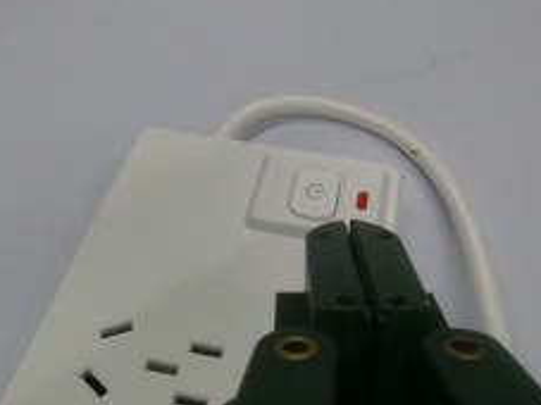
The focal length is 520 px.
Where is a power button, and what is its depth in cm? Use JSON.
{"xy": [315, 194], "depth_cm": 15.1}
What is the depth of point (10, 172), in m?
0.189
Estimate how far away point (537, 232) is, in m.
0.177
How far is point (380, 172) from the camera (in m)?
0.159
